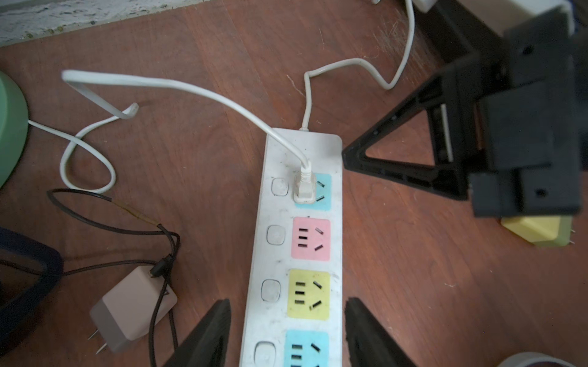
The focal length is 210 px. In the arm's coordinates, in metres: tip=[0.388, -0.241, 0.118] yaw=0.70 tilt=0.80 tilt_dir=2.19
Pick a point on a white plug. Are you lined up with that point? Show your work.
White plug: at (304, 190)
Spot straight below the gripper: (283, 283)
Gap right in the image ≈ 0.016 m
Gap up in the image ≈ 0.069 m
Image right, in the arm's axes = (cos(yaw), sin(yaw)) = (cos(0.70), sin(0.70)) = (0.765, 0.644)
Image up, in the arm's axes = (-sin(yaw), cos(yaw)) = (-0.644, 0.765)
Move = gap right · image right + gap up · image up = 0.016 · (0.765, 0.644) + 0.069 · (-0.644, 0.765) = (-0.032, 0.063) m
Target = tip + move = (0.388, -0.241) + (-0.032, 0.063) = (0.356, -0.178) m
Length of the move = √((-0.032)² + 0.063²) = 0.071 m
Lined up (within 0.02 m)? 0.071 ≥ 0.02, so no
